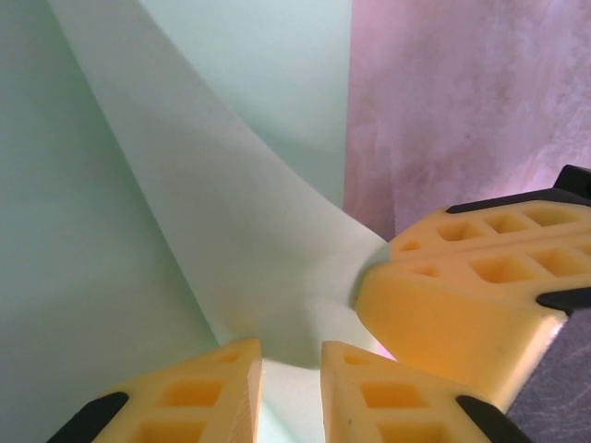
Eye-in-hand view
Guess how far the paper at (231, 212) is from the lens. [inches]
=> 3.1 inches
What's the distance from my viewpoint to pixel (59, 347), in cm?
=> 7.2 centimeters
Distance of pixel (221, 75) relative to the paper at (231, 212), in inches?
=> 1.2 inches
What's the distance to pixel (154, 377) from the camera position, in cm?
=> 7.0 centimeters
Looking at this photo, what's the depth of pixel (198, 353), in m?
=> 0.094 meters
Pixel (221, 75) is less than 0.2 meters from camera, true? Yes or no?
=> yes
